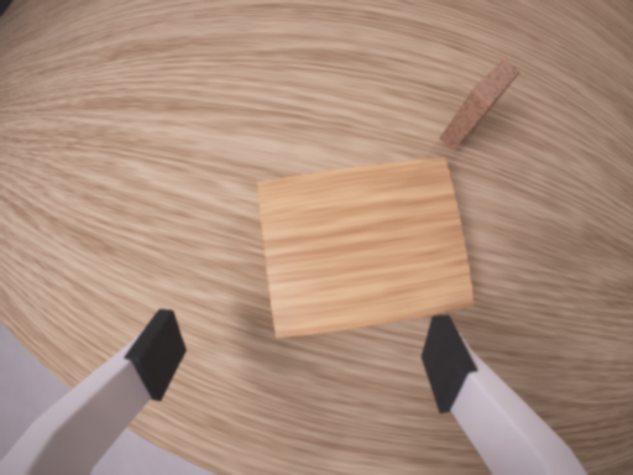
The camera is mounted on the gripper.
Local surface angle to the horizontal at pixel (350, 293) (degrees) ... 0°
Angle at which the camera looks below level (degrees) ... 81°
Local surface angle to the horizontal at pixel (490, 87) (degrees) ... 0°
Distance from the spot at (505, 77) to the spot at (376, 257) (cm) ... 12 cm
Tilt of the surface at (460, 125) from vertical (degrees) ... 0°
